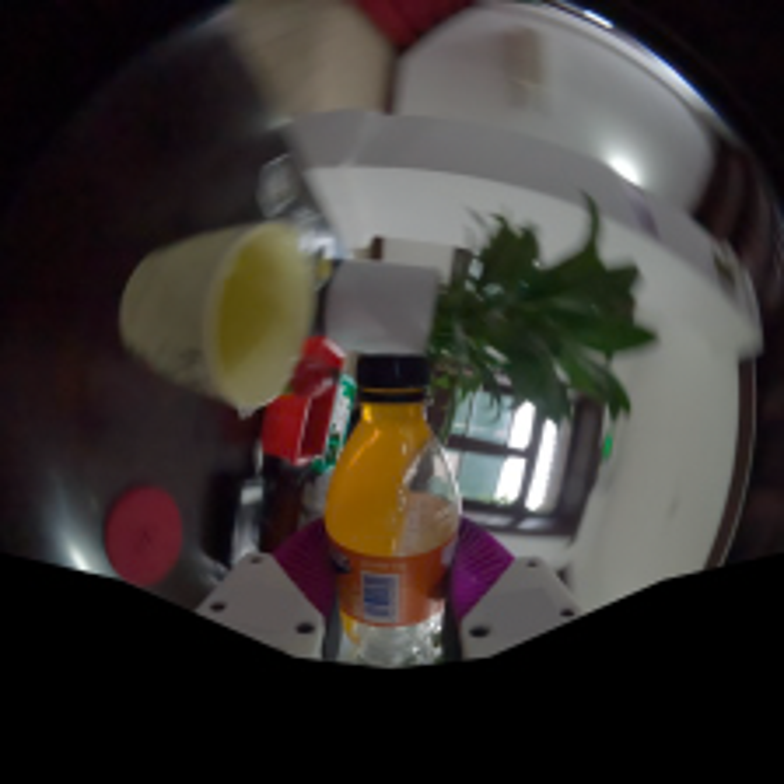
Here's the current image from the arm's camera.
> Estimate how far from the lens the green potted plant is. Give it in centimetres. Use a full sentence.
The z-distance from the camera to the green potted plant is 38.2 cm.
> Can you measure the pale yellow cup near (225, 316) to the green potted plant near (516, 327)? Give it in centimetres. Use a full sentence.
The 3D distance between the pale yellow cup near (225, 316) and the green potted plant near (516, 327) comes to 34.8 cm.
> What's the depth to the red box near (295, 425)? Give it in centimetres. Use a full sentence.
The red box near (295, 425) is at a depth of 31.5 cm.
